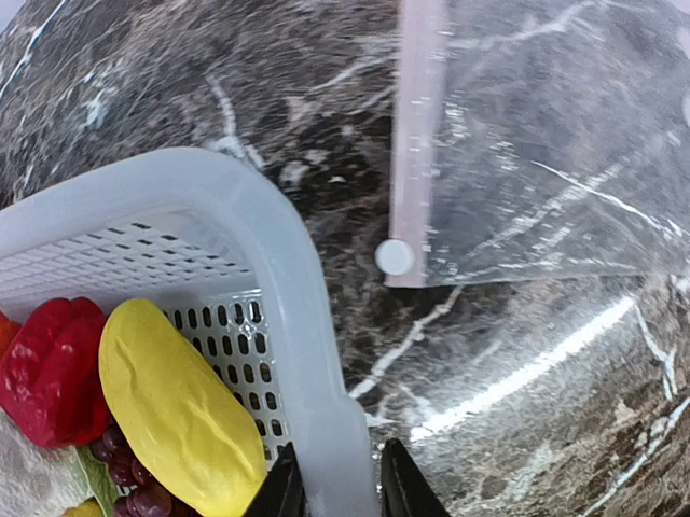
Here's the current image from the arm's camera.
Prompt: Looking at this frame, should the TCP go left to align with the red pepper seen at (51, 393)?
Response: Yes.

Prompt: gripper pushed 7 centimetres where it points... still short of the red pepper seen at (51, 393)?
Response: No.

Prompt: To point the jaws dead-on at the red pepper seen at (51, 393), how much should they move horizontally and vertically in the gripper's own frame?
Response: 13.6 centimetres to the left and 2.3 centimetres down.

